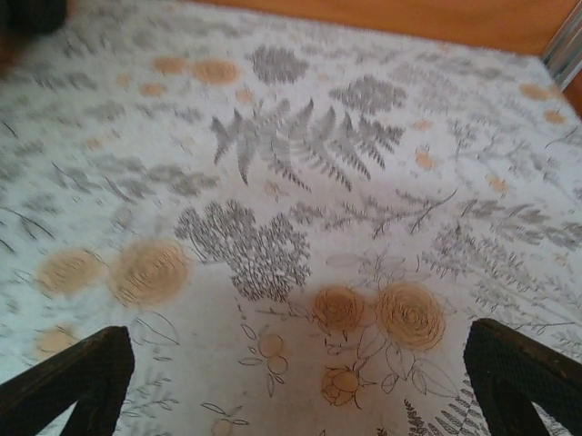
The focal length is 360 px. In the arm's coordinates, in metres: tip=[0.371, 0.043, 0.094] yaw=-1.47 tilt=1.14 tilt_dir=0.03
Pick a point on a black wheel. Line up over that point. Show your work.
Black wheel: at (31, 15)
Going straight down, the gripper lands at: (272, 404)
Offset right in the image ≈ -0.210 m
Offset up in the image ≈ 0.279 m
Image right, in the arm's axes = (cos(yaw), sin(yaw)) = (cos(-1.47), sin(-1.47)) = (0.101, -0.995)
Image up, in the arm's axes = (-sin(yaw), cos(yaw)) = (0.995, 0.101)
Move = offset right × image right + offset up × image up = -0.210 × (0.101, -0.995) + 0.279 × (0.995, 0.101) = (0.256, 0.237) m
Goal = tip + move = (0.371, 0.043) + (0.256, 0.237) = (0.627, 0.280) m
Distance to move = √(0.256² + 0.237²) = 0.349 m
Lined up before moving (within 0.02 m)? 0.349 ≥ 0.02, so no
